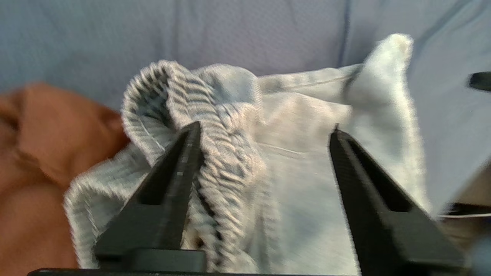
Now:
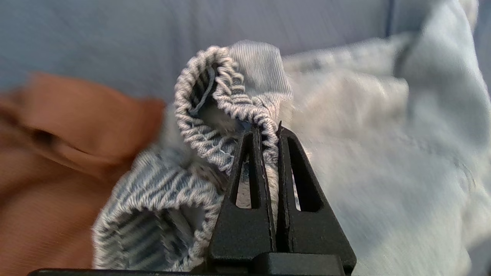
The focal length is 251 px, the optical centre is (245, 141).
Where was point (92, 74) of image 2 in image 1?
[82, 79]
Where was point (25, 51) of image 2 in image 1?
[21, 54]
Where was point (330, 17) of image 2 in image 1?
[295, 45]
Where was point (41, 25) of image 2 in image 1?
[38, 32]
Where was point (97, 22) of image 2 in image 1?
[90, 34]
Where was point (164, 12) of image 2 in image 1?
[152, 29]
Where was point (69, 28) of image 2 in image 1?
[64, 36]
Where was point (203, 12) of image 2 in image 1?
[186, 32]
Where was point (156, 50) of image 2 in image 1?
[142, 62]
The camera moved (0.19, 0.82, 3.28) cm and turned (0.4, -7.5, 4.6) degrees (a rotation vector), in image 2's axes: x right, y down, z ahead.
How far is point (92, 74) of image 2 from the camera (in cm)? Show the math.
In image 1: (82, 79)
Lens distortion: small
With the camera's turn undone = (82, 79) rotated by (-0.4, 7.5, -4.6) degrees = (122, 96)
Parallax in x = 122 - 92 = 30 px
Pixels from centre = 122 - 245 = -123 px
Depth = (focal length × move right - pixels from centre × move ahead) / parallax = (251 × 0.19 - (-123) × 3.28) / 30 = (47.69 - (-403.44)) / 30 = 451.13 / 30 = 15.0 cm
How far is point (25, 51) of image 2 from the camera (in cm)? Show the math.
In image 1: (21, 54)
Lens distortion: small
With the camera's turn undone = (21, 54) rotated by (-0.4, 7.5, -4.6) degrees = (69, 80)
Parallax in x = 69 - 25 = 44 px
Pixels from centre = 69 - 245 = -176 px
Depth = (focal length × move right - pixels from centre × move ahead) / parallax = (251 × 0.19 - (-176) × 3.28) / 44 = (47.69 - (-577.28)) / 44 = 624.97 / 44 = 14.2 cm
